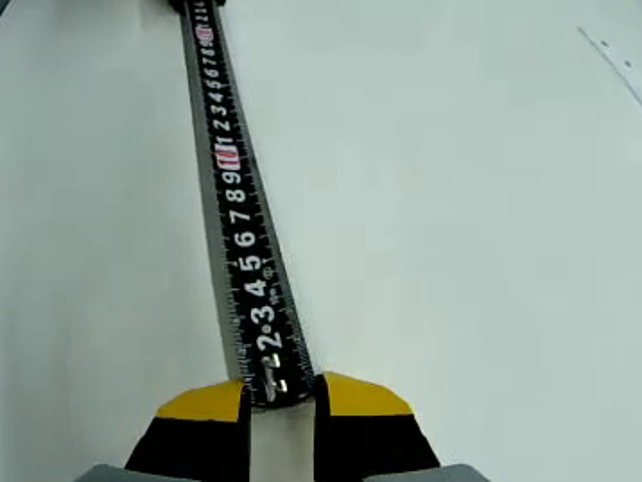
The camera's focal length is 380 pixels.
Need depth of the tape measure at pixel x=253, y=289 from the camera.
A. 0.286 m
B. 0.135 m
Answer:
B
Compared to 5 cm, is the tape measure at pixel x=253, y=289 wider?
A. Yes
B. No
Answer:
B
